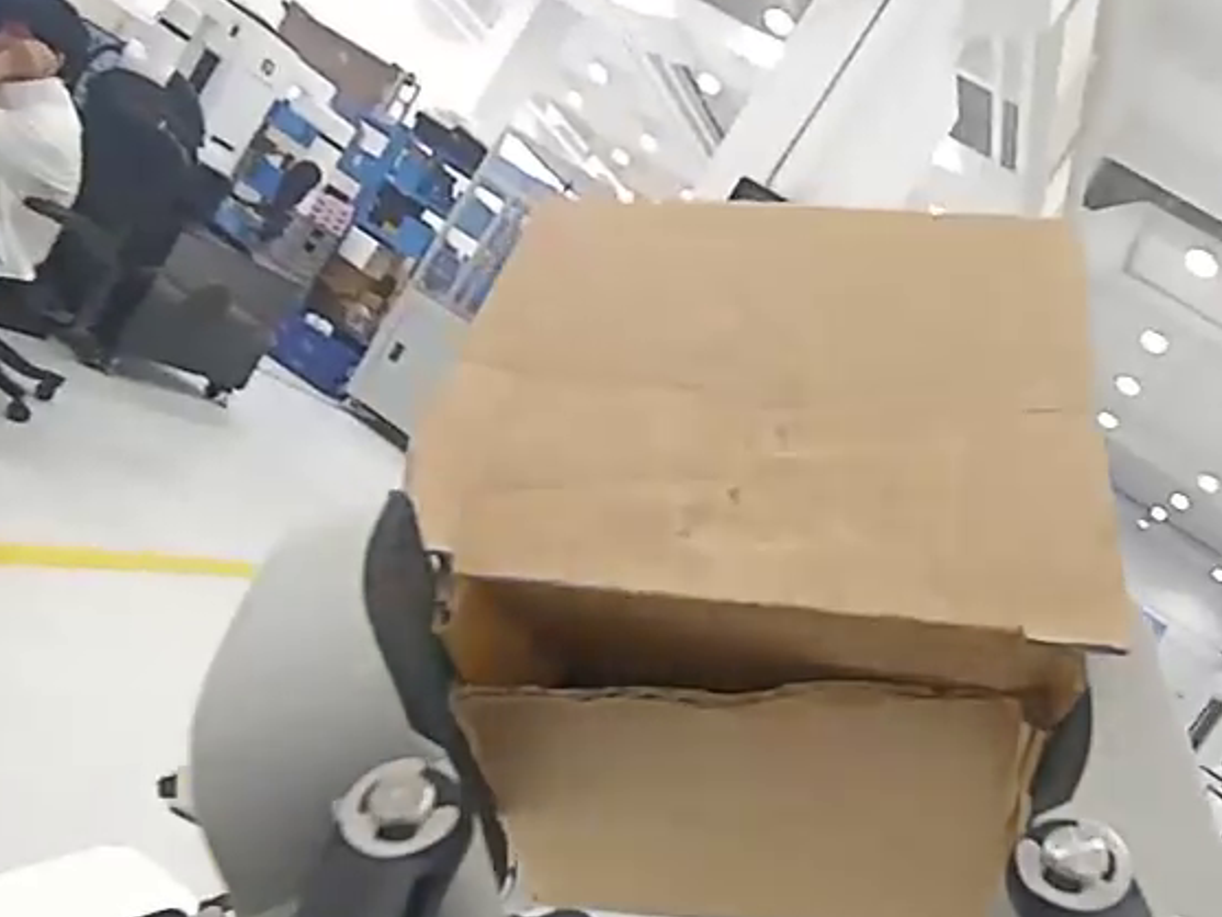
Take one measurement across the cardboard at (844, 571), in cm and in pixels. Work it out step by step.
Actual size ≈ 7.1 cm
Endpoints: (434, 547), (1124, 588)
Size in pixels = √((1124 − 434)² + (588 − 547)²) = 691 px
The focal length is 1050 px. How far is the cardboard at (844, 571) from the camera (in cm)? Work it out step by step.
Depth = focal length × actual size / size in pixels = 1050 × 7.1 / 691 = 10.8 cm
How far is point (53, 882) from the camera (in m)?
0.70
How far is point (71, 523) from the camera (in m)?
2.84
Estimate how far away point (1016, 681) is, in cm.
10.7
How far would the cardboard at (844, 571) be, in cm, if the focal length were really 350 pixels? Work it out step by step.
Depth = focal length × actual size / size in pixels = 350 × 7.1 / 691 = 3.6 cm
